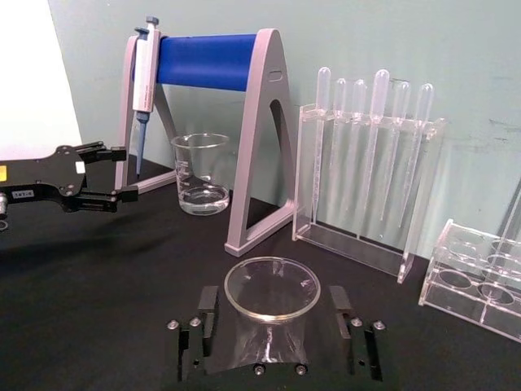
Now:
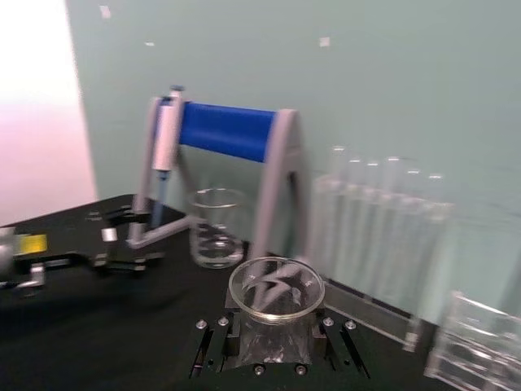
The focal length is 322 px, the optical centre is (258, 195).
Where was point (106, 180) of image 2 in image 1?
hidden
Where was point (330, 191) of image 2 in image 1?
[316, 117]
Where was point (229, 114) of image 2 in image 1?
[207, 42]
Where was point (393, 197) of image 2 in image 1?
[383, 119]
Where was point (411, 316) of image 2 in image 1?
[404, 251]
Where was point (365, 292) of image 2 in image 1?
[358, 231]
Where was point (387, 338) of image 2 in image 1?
[379, 270]
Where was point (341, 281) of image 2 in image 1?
[333, 223]
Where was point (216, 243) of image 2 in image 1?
[203, 192]
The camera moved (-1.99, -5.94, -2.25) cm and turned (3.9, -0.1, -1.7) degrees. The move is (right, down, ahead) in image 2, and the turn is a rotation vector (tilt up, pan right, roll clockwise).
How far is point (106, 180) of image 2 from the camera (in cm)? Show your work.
Match in image 1: hidden, so can't triangulate
Depth by eye ≈ 101.0 cm
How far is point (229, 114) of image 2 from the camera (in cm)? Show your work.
Match in image 1: (207, 42)
Lens distortion: small
Corrected for the turn = (207, 42) rotated by (-3.9, 0.1, 1.7) degrees = (213, 67)
Shift in y = 67 − 114 = -47 px
Pixels from centre = 67 − 195 = -128 px
Depth = (focal length × move down − pixels from centre × move ahead) / shift = (322 × (-5.94) − (-128) × (-2.25)) / (-47) = (-1912.68 − 288) / (-47) = -2200.68 / (-47) = 46.8 cm
